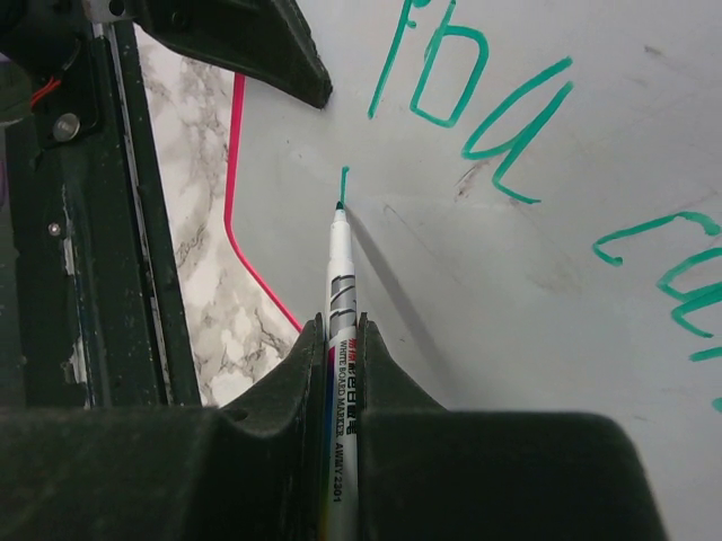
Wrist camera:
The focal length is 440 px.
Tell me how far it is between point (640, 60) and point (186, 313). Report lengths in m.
0.344 meters.
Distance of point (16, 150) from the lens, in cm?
43.8 centimeters.
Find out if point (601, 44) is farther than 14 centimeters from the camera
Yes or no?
No.
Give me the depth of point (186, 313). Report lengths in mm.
359 millimeters.
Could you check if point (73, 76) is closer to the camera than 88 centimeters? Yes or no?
Yes.
